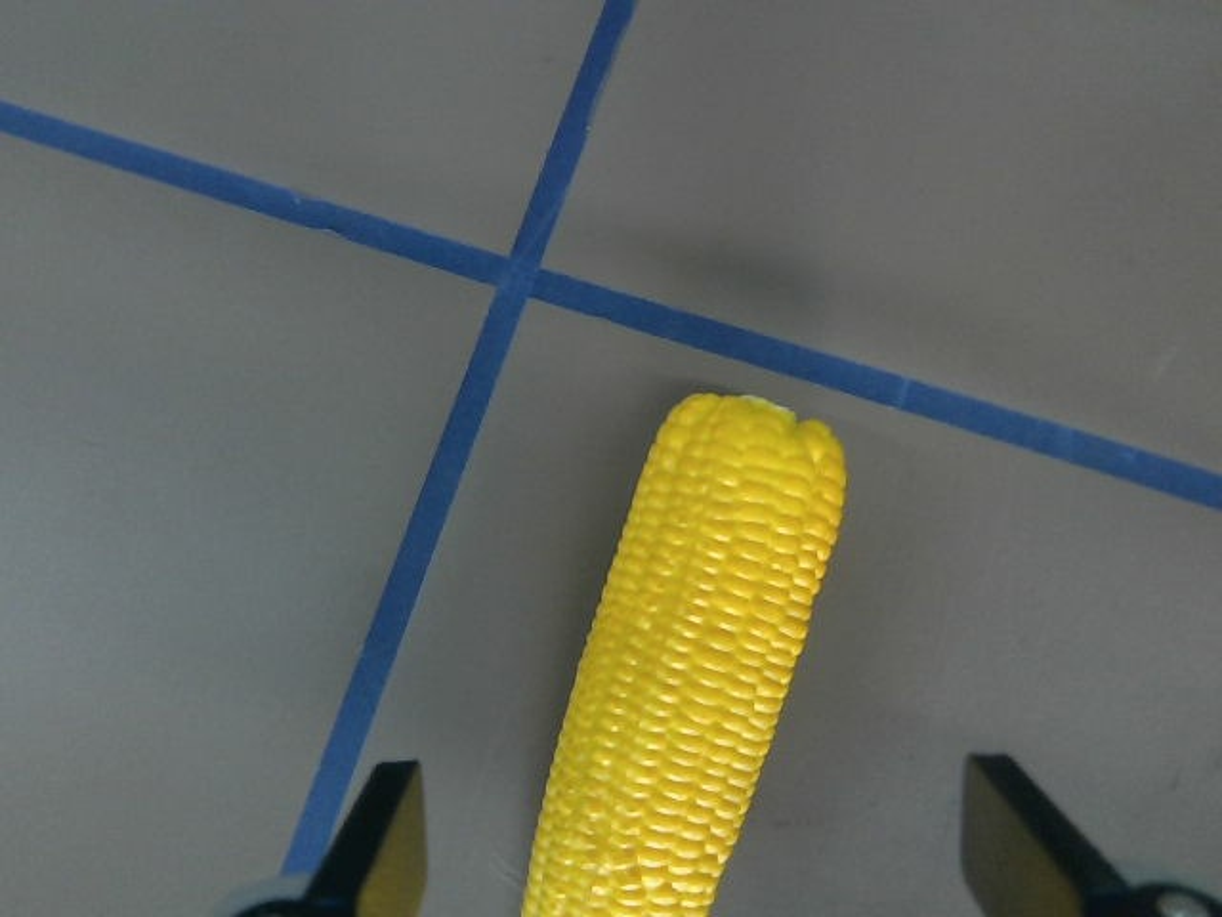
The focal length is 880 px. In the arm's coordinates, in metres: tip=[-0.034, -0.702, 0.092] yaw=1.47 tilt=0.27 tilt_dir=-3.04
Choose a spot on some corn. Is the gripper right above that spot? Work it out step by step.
Corn: pixel (697, 635)
Going straight down, the gripper lands at: (681, 746)
Offset right in the image ~ 0.004 m
Offset up in the image ~ 0.024 m
Image right, in the arm's axes = (cos(yaw), sin(yaw)) = (cos(1.47), sin(1.47)) = (0.101, 0.995)
Image up, in the arm's axes = (-sin(yaw), cos(yaw)) = (-0.995, 0.101)
Move = offset right * image right + offset up * image up = 0.004 * (0.101, 0.995) + 0.024 * (-0.995, 0.101) = (-0.023, 0.006) m
New position = tip + move = (-0.034, -0.702) + (-0.023, 0.006) = (-0.057, -0.696) m
Distance to move = sqrt((-0.023)**2 + 0.006**2) = 0.024 m
Lined up (within 0.02 m)? 0.024 >= 0.02, so no
